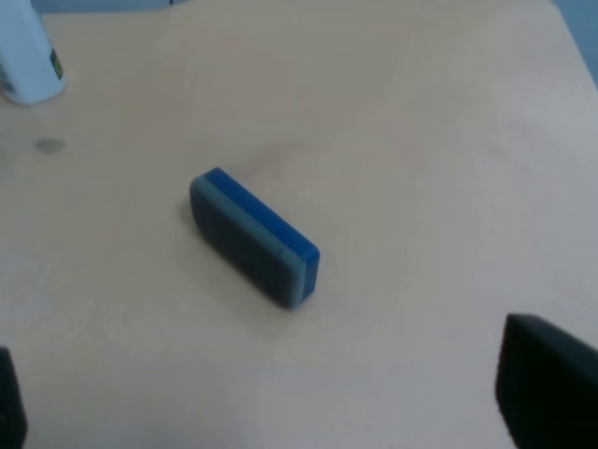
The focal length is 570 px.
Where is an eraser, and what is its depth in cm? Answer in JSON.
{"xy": [254, 238], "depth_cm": 38.0}
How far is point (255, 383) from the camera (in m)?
0.373
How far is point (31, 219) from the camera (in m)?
0.447
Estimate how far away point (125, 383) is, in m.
0.372
